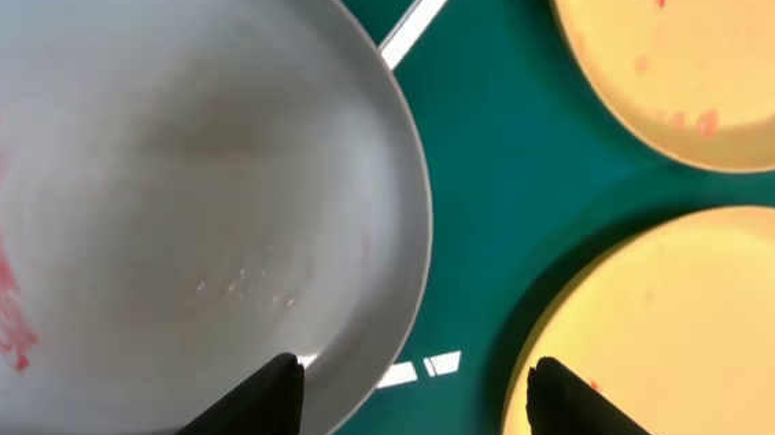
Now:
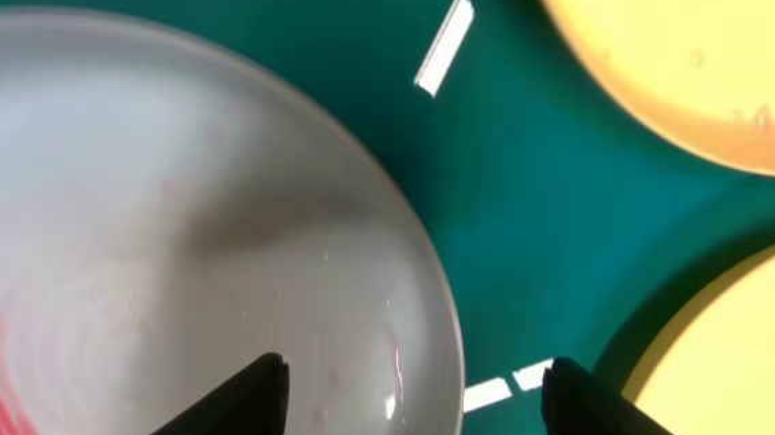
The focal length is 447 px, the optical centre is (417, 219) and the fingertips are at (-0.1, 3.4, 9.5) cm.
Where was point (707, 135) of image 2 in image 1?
[639, 122]
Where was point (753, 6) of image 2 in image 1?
[688, 33]
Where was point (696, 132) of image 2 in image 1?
[632, 118]
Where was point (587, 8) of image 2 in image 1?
out of view
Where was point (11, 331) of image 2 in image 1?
[10, 172]
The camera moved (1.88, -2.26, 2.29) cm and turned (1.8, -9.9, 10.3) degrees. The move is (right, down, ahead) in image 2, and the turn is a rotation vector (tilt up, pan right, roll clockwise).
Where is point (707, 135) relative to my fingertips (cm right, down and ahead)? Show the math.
In image 1: (639, 122)
Lens distortion: small
With the camera's turn undone = (639, 122) rotated by (-1.8, 9.9, -10.3) degrees = (720, 78)
Disparity in y = 78 − 135 = -57 px
Pixels from centre = 78 − 219 = -141 px
Depth = (focal length × move down − pixels from centre × move ahead) / disparity = (447 × (-2.26) − (-141) × 2.29) / (-57) = (-1010.22 − (-322.89)) / (-57) = -687.33 / (-57) = 12.1 cm
Right of the camera = (x − centre x) × depth / focal length = (707 − 417) × 12.1 / 447 = 7.9 cm
Down from the camera = (y − centre y) × depth / focal length = (135 − 219) × 12.1 / 447 = -2.3 cm
From the fingertips = (right, down, depth) − fingertips = (7.9, -2.3, 12.1) − (-0.1, 3.4, 9.5) = (8.0, -5.7, 2.6) cm
Would the fingertips close on that exact spot? no
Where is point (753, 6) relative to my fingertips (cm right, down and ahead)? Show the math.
In image 1: (688, 33)
Lens distortion: small
With the camera's turn undone = (688, 33) rotated by (-1.8, 9.9, -10.3) degrees = (758, -30)
Disparity in y = -30 − 6 = -36 px
Pixels from centre = -30 − 219 = -249 px
Depth = (focal length × move down − pixels from centre × move ahead) / disparity = (447 × (-2.26) − (-249) × 2.29) / (-36) = (-1010.22 − (-570.21)) / (-36) = -440.01 / (-36) = 12.2 cm
Right of the camera ≈ 9.3 cm
Down from the camera ≈ -5.9 cm
From the fingertips = (right, down, depth) − fingertips = (9.3, -5.9, 12.2) − (-0.1, 3.4, 9.5) = (9.4, -9.3, 2.7) cm
Would the fingertips close on that exact spot? no
